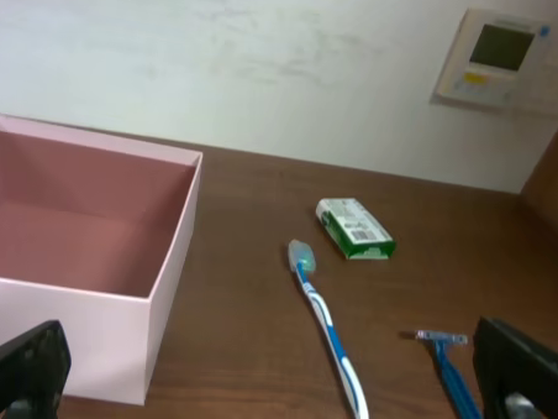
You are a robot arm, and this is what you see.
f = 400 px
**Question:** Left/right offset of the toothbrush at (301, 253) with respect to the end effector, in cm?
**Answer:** 3.9 cm right

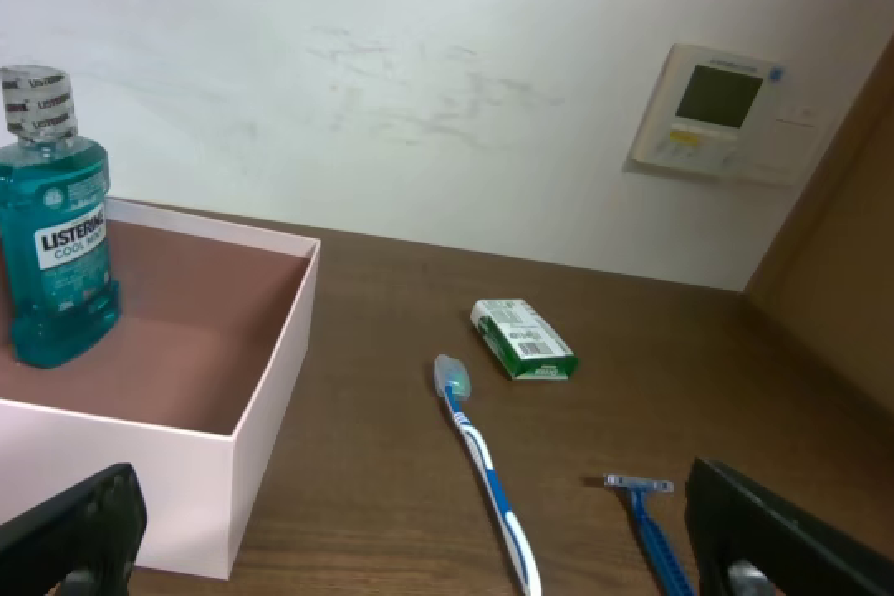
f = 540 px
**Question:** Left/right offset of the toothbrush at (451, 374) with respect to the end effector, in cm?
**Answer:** 3.5 cm right

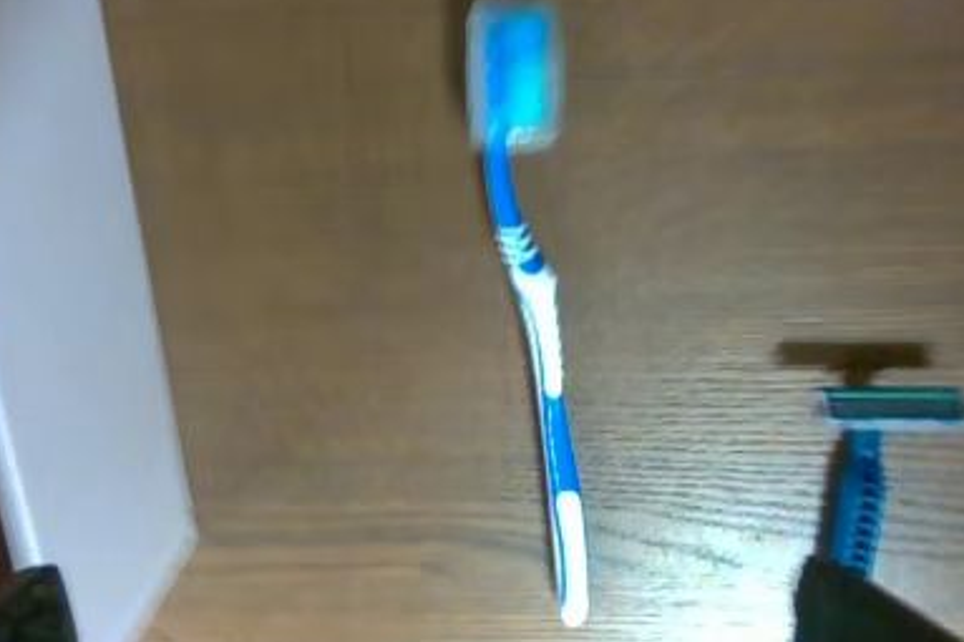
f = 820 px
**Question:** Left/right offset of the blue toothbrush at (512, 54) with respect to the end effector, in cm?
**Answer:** 2.6 cm right

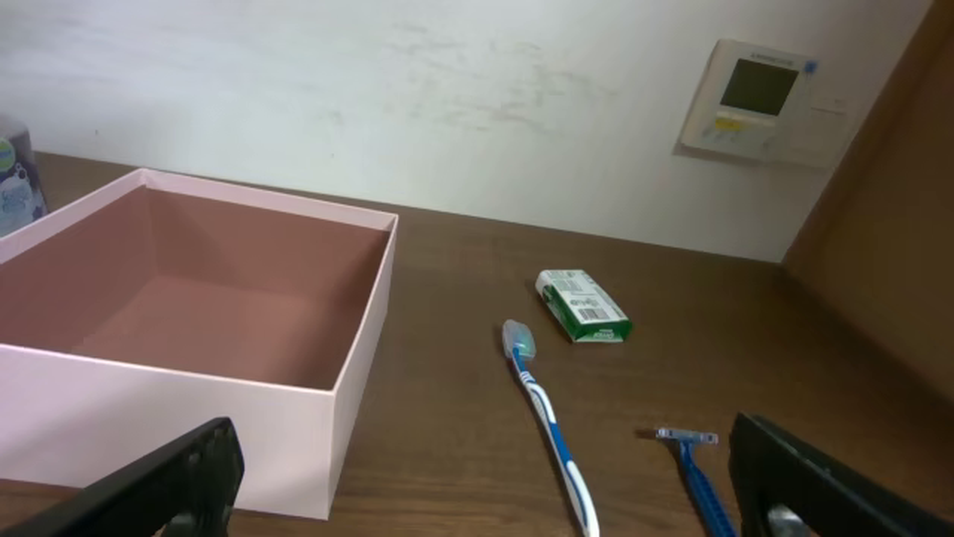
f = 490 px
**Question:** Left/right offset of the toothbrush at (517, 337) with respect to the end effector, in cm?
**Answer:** 3.5 cm right

